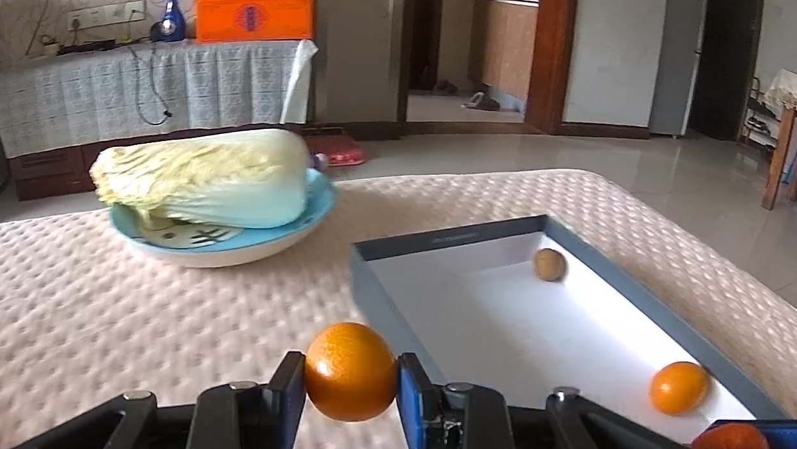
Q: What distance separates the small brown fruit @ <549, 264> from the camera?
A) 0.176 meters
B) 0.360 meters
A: B
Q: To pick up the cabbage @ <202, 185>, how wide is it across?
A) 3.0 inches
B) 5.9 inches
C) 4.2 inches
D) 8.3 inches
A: A
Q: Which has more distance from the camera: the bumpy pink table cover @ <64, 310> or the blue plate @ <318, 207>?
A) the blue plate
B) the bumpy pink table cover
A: A
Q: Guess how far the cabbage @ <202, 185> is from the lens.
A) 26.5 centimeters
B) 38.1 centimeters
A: B
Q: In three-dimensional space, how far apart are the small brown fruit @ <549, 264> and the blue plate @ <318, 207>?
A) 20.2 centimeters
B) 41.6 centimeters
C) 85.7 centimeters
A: A
